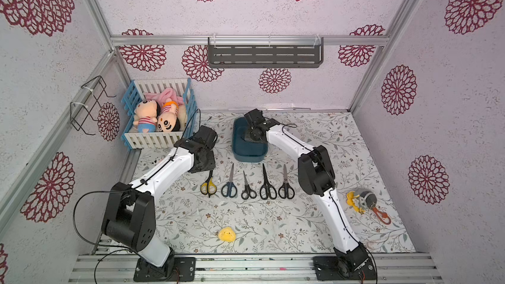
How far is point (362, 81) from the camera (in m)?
1.136
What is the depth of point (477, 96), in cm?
62.9
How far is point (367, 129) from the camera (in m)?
1.156
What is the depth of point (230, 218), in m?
0.871
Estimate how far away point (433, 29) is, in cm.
77.0
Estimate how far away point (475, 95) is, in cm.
63.4
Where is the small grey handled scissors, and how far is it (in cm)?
(252, 194), 93.2 cm
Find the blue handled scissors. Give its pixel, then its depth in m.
(229, 189), 0.948 m
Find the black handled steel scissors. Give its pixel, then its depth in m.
(286, 190), 0.936 m
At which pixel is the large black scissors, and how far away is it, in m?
(268, 191), 0.935 m
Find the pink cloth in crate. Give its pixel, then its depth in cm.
(169, 93), 110.8 cm
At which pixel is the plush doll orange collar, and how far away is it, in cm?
(167, 121), 100.4 cm
